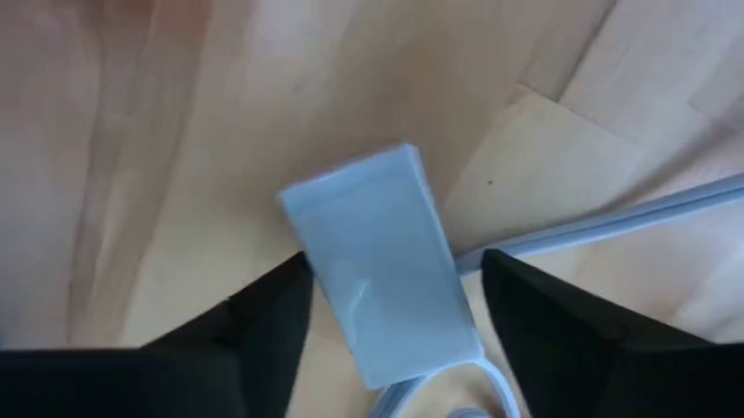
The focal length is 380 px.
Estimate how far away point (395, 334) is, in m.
0.099
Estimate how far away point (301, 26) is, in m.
0.088
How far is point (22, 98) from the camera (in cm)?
9.5
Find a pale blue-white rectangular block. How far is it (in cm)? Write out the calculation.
Pixel: (360, 209)
Opposite edges: (323, 290), (448, 249)
Size in the image = sqrt((448 - 323)^2 + (290 - 249)^2) = 132 px
True size ≈ 3.2 cm
Depth = focal length * true size / size in the image = 380 * 3.2 / 132 = 9.2 cm
